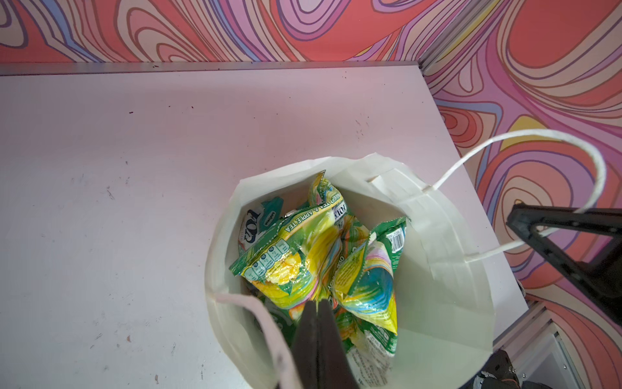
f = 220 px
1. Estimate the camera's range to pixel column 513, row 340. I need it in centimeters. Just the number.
51.4
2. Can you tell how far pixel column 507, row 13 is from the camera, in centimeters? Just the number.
52.8
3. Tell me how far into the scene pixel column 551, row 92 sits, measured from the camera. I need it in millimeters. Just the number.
487
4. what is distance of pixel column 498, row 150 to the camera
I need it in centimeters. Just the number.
60.0
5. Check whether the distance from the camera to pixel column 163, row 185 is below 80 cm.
yes
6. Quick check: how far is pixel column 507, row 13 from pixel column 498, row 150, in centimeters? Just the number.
31.0
